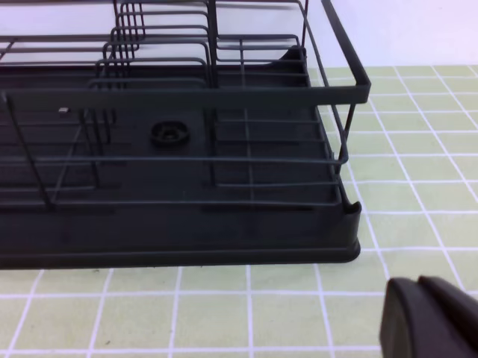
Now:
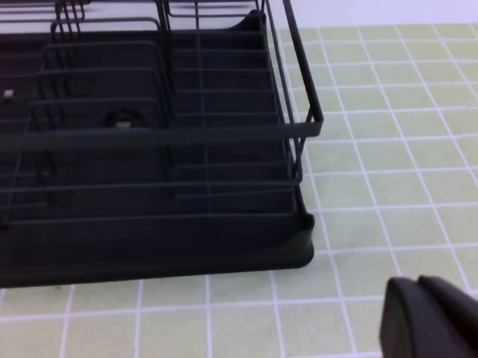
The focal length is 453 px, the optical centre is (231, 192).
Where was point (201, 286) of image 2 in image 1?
[241, 273]
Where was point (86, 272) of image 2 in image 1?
[126, 254]
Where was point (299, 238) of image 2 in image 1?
[344, 225]
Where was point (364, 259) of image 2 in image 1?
[415, 258]
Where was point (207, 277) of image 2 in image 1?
[248, 267]
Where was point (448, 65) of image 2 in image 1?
out of view
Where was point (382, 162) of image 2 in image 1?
[427, 174]
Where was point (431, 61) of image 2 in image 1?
[470, 93]
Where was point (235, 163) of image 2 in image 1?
[277, 167]
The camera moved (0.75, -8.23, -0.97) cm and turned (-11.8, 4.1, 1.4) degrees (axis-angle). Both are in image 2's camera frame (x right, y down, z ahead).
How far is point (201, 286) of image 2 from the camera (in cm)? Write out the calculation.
Match in image 1: (241, 273)
Lens distortion: small
Without the rotation = (241, 273) rotated by (11.8, -4.1, -1.4) degrees = (209, 179)
Shift in y = 179 - 286 = -107 px
Pixels from centre = 179 - 192 = -13 px
Depth = (focal length * move down - pixels from centre * move ahead) / shift = (453 * (-8.23) - (-13) * (-0.97)) / (-107) = (-3728.19 - 12.61) / (-107) = -3740.8 / (-107) = 35.0 cm
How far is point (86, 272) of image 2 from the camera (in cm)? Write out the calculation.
Match in image 1: (126, 254)
Lens distortion: small
Without the rotation = (126, 254) rotated by (11.8, -4.1, -1.4) degrees = (92, 164)
Shift in y = 164 - 272 = -108 px
Pixels from centre = 164 - 192 = -28 px
Depth = (focal length * move down - pixels from centre * move ahead) / shift = (453 * (-8.23) - (-28) * (-0.97)) / (-108) = (-3728.19 - 27.16) / (-108) = -3755.35 / (-108) = 34.8 cm
